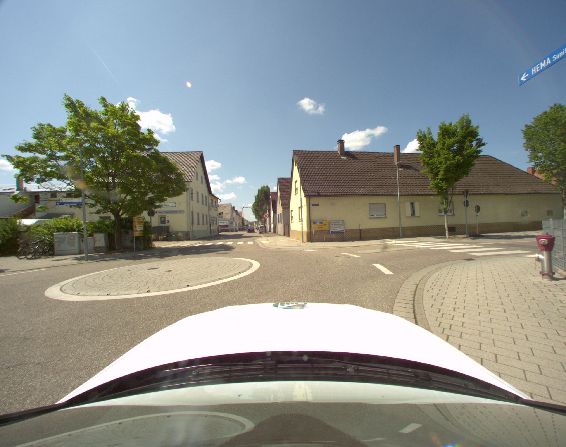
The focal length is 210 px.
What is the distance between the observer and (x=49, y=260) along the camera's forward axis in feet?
40.5

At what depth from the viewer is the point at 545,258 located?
475 centimetres

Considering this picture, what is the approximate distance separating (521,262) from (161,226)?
30785mm

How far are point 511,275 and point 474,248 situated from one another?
680 cm

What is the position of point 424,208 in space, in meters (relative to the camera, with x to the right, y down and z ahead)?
(12.57, -1.27, 19.31)

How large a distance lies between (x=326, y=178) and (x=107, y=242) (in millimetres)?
17575

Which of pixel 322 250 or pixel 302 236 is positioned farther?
pixel 302 236

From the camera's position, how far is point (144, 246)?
17.0 m

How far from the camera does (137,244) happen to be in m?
16.4

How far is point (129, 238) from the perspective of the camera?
16356mm

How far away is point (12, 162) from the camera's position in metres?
12.7

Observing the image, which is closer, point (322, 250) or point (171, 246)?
point (322, 250)

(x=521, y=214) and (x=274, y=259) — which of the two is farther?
(x=521, y=214)

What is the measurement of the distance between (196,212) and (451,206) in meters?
31.5

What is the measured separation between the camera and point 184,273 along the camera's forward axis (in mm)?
6470

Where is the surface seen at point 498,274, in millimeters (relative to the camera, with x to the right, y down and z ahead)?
(5426, 1320, 5423)

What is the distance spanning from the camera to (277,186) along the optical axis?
35.6 metres

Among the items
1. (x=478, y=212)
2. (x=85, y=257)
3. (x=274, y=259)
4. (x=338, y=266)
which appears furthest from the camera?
(x=478, y=212)

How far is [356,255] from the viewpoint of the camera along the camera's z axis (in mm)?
9686

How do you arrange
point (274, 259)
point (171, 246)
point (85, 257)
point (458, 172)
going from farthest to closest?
point (171, 246)
point (458, 172)
point (85, 257)
point (274, 259)

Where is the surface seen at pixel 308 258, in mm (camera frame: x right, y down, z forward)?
(935, 1528, 9119)

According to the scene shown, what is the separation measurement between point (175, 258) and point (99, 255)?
7.53 m

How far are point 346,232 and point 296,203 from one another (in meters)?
6.04
